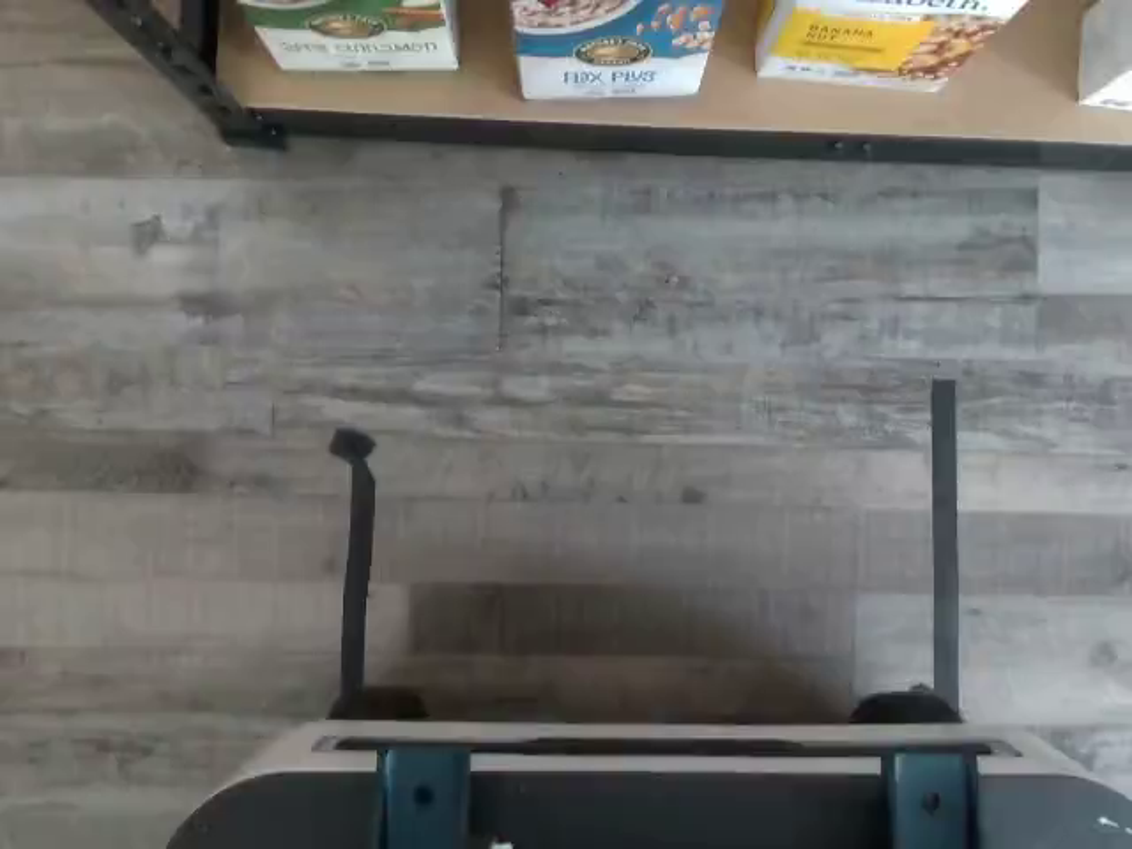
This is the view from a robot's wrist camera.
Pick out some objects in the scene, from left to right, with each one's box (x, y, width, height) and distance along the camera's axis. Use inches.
blue cereal box: [511, 0, 212, 99]; 26.7 in
white box: [757, 0, 269, 92]; 27.0 in

